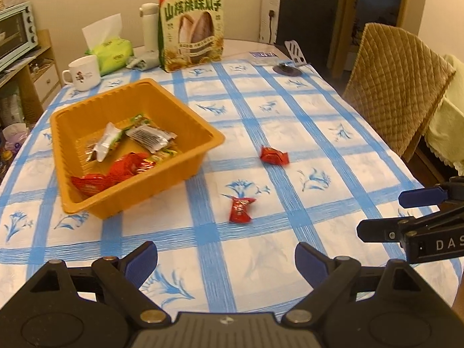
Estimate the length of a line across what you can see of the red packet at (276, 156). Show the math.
True size: about 4.5 cm
Endpoints: (260, 153), (288, 159)
Size in pixels = sqrt((288 - 260)^2 + (159 - 153)^2) = 29 px
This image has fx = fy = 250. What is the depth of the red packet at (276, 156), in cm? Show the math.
Depth = focal length * true size / size in pixels = 250 * 4.5 / 29 = 38.8 cm
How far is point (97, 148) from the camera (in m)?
0.354
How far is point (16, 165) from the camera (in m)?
0.369
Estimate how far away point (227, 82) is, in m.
0.577
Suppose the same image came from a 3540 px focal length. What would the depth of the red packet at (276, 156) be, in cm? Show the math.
Depth = focal length * true size / size in pixels = 3540 * 4.5 / 29 = 549.3 cm
